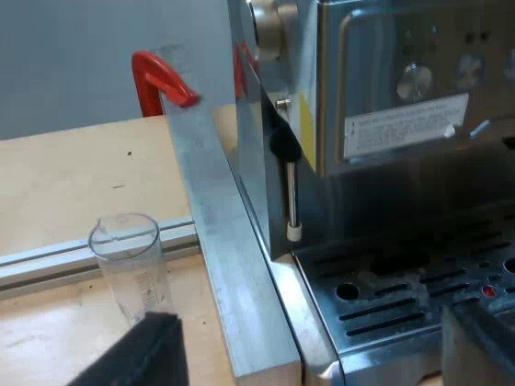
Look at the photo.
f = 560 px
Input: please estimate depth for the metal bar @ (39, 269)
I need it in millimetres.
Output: Approximately 528 mm.
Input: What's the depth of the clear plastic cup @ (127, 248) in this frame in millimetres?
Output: Approximately 464 mm.
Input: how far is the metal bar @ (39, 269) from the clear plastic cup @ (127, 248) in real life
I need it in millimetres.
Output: Approximately 123 mm.
